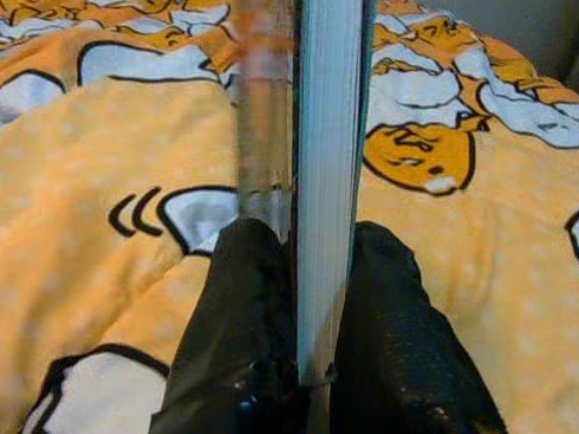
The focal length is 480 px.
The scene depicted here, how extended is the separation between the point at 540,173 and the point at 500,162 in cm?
3.4

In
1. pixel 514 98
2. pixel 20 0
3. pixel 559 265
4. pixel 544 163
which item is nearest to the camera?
pixel 559 265

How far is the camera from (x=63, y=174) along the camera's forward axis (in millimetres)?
313

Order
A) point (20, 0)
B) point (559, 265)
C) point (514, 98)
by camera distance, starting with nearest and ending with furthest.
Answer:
point (559, 265) → point (514, 98) → point (20, 0)

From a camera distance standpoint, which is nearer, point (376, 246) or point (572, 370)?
point (376, 246)

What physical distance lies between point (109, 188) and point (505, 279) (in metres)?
0.269

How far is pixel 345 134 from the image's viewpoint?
66mm

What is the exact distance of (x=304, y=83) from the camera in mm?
65

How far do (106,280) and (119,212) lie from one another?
5.0 centimetres

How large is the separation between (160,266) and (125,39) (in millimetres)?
331

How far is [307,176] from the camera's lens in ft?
0.220

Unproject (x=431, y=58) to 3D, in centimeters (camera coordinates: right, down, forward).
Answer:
(19.4, -21.6, 65.6)

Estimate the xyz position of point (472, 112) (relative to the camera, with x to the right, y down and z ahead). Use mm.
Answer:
(196, -112, 520)

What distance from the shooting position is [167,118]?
36.6 centimetres

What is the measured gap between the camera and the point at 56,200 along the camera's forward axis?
29.5 cm

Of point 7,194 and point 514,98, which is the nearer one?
point 7,194

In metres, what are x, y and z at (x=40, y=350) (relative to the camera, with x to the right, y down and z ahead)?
(-0.123, 0.066, 0.232)

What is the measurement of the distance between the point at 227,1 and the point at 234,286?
0.901m

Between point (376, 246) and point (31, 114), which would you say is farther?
point (31, 114)

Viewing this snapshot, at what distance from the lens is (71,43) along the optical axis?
439 millimetres

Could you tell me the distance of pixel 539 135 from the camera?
48.9 cm

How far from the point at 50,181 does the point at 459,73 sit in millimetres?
502

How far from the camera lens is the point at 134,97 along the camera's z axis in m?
0.384
